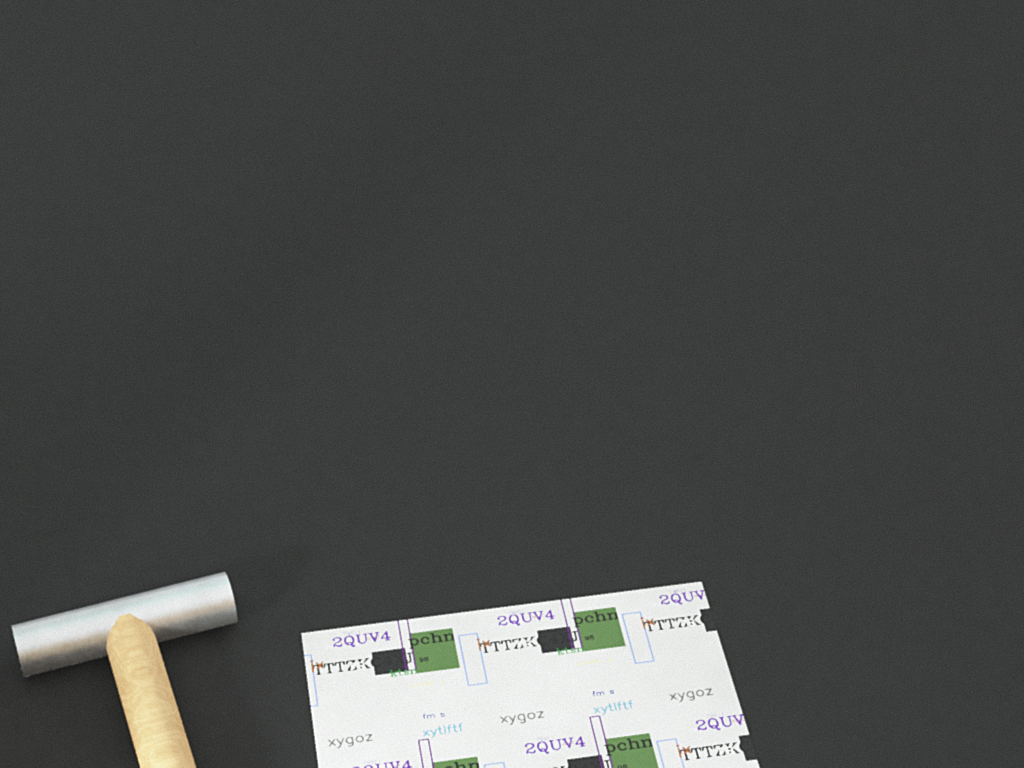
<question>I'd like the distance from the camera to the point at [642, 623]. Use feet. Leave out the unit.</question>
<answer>3.9</answer>
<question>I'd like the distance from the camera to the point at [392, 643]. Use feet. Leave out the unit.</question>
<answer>3.8</answer>
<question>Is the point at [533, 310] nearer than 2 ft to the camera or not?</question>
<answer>No.</answer>
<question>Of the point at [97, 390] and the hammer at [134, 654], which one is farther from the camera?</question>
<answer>point at [97, 390]</answer>
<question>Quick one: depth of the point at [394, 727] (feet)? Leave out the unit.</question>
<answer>3.7</answer>
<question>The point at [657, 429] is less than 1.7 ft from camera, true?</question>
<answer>No.</answer>
